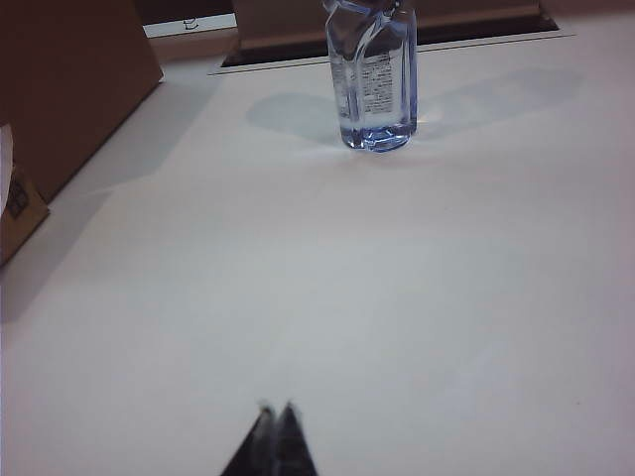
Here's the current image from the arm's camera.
end effector to the brown cardboard box at [69, 80] axial ... 339 millimetres
required lateral move for the brown cardboard box at [69, 80] ... Left
